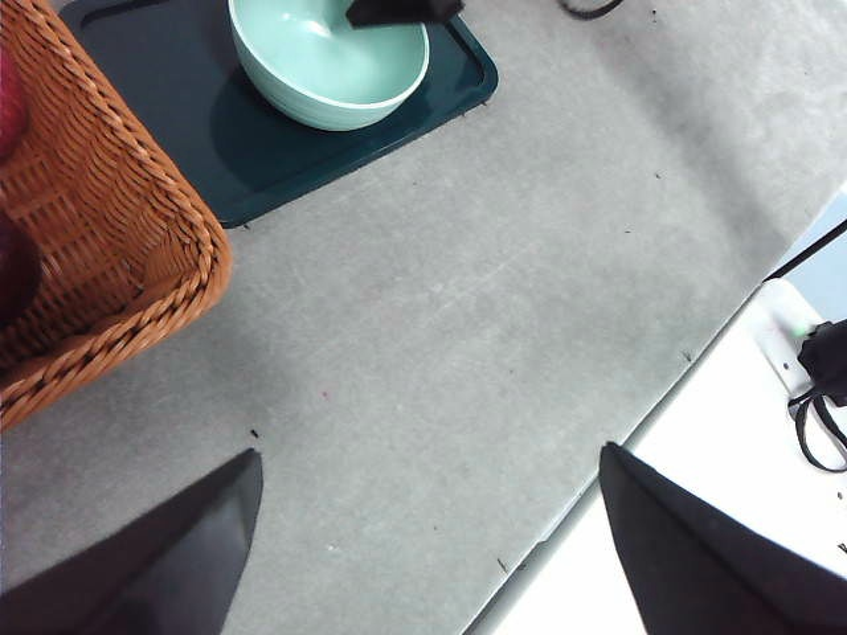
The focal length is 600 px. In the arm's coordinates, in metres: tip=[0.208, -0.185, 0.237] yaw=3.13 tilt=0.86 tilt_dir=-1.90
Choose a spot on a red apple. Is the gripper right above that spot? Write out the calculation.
Red apple: at (13, 99)
Spot straight below the gripper: (294, 548)
Error right in the picture ≈ -0.152 m
Error up in the picture ≈ 0.181 m
Picture right, in the arm's axes = (cos(yaw), sin(yaw)) = (cos(3.13), sin(3.13)) = (-1.000, 0.012)
Picture up, in the arm's axes = (-sin(yaw), cos(yaw)) = (-0.012, -1.000)
Move = error right · picture right + error up · picture up = -0.152 · (-1.000, 0.012) + 0.181 · (-0.012, -1.000) = (0.150, -0.183) m
New position = tip + move = (0.208, -0.185) + (0.150, -0.183) = (0.358, -0.368) m
Distance to move = √(0.150² + (-0.183)²) = 0.237 m
Lined up (within 0.02 m)? 0.237 ≥ 0.02, so no
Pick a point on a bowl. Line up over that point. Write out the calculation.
Bowl: at (336, 76)
Spot straight below the gripper: (294, 548)
Error right in the picture ≈ -0.002 m
Error up in the picture ≈ 0.300 m
Picture right, in the arm's axes = (cos(yaw), sin(yaw)) = (cos(3.13), sin(3.13)) = (-1.000, 0.012)
Picture up, in the arm's axes = (-sin(yaw), cos(yaw)) = (-0.012, -1.000)
Move = error right · picture right + error up · picture up = -0.002 · (-1.000, 0.012) + 0.300 · (-0.012, -1.000) = (-0.002, -0.300) m
New position = tip + move = (0.208, -0.185) + (-0.002, -0.300) = (0.206, -0.485) m
Distance to move = √((-0.002)² + (-0.300)²) = 0.300 m
Lined up before the move (within 0.02 m)? 0.300 ≥ 0.02, so no
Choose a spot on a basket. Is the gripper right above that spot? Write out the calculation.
Basket: at (136, 261)
Spot straight below the gripper: (294, 548)
Error right in the picture ≈ -0.097 m
Error up in the picture ≈ 0.135 m
Picture right, in the arm's axes = (cos(yaw), sin(yaw)) = (cos(3.13), sin(3.13)) = (-1.000, 0.012)
Picture up, in the arm's axes = (-sin(yaw), cos(yaw)) = (-0.012, -1.000)
Move = error right · picture right + error up · picture up = -0.097 · (-1.000, 0.012) + 0.135 · (-0.012, -1.000) = (0.095, -0.136) m
New position = tip + move = (0.208, -0.185) + (0.095, -0.136) = (0.303, -0.321) m
Distance to move = √(0.095² + (-0.136)²) = 0.166 m
Lined up (within 0.02 m)? 0.166 ≥ 0.02, so no
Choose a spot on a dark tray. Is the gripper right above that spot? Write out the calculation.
Dark tray: at (166, 52)
Spot straight below the gripper: (294, 548)
Error right in the picture ≈ -0.107 m
Error up in the picture ≈ 0.285 m
Picture right, in the arm's axes = (cos(yaw), sin(yaw)) = (cos(3.13), sin(3.13)) = (-1.000, 0.012)
Picture up, in the arm's axes = (-sin(yaw), cos(yaw)) = (-0.012, -1.000)
Move = error right · picture right + error up · picture up = -0.107 · (-1.000, 0.012) + 0.285 · (-0.012, -1.000) = (0.104, -0.286) m
New position = tip + move = (0.208, -0.185) + (0.104, -0.286) = (0.312, -0.471) m
Distance to move = √(0.104² + (-0.286)²) = 0.304 m
Lined up (within 0.02 m)? 0.304 ≥ 0.02, so no
